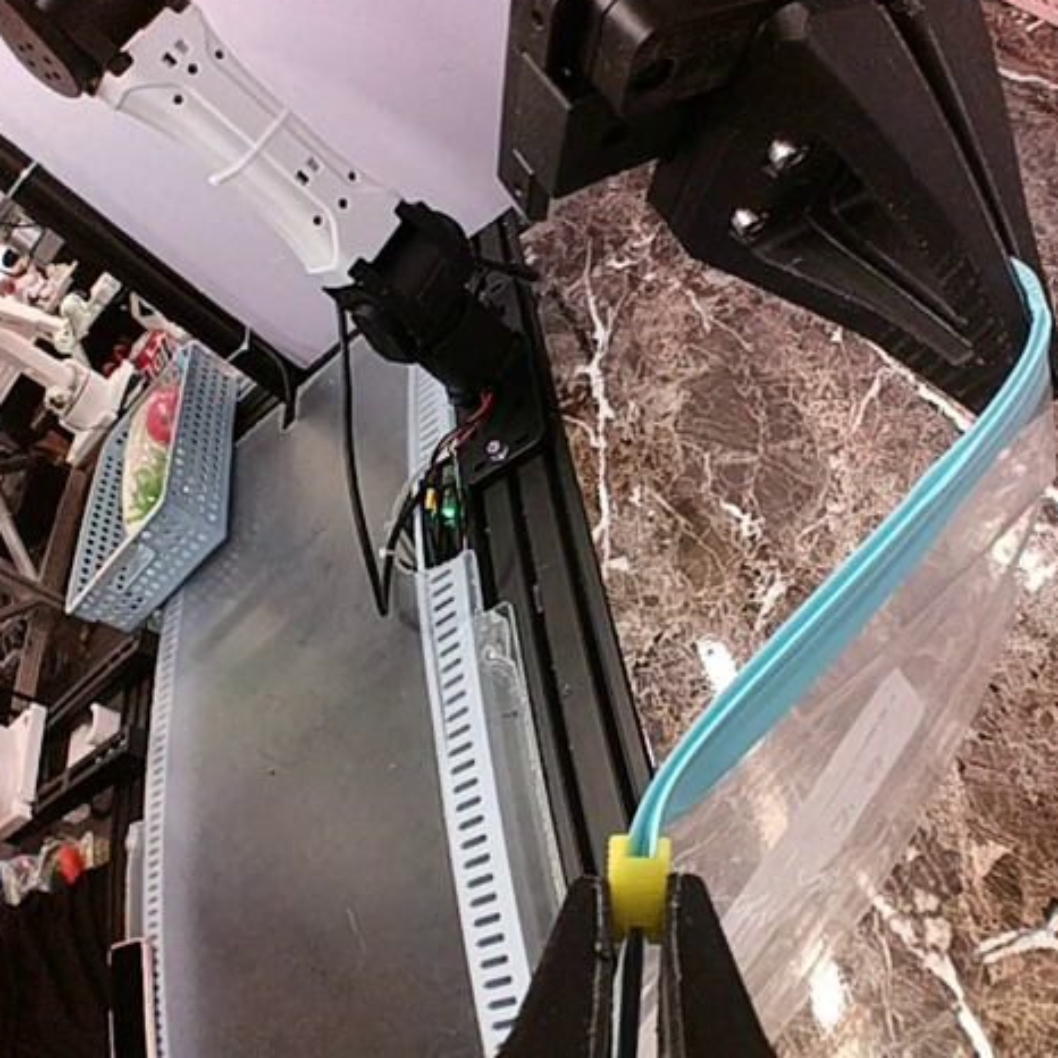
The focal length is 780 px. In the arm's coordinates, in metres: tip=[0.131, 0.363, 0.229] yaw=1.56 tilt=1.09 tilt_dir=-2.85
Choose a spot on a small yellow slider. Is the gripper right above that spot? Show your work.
Small yellow slider: pixel (639, 884)
Where the gripper would land: (637, 910)
Offset right in the image ≈ 0.003 m
Offset up in the image ≈ 0.003 m
Image right, in the arm's axes = (cos(yaw), sin(yaw)) = (cos(1.56), sin(1.56)) = (0.011, 1.000)
Image up, in the arm's axes = (-sin(yaw), cos(yaw)) = (-1.000, 0.011)
Move = offset right · image right + offset up · image up = 0.003 · (0.011, 1.000) + 0.003 · (-1.000, 0.011) = (-0.003, 0.003) m
Target = tip + move = (0.131, 0.363) + (-0.003, 0.003) = (0.128, 0.366) m
Distance to move = √((-0.003)² + 0.003²) = 0.004 m
Lined up (within 0.02 m)? 0.004 < 0.02, so yes
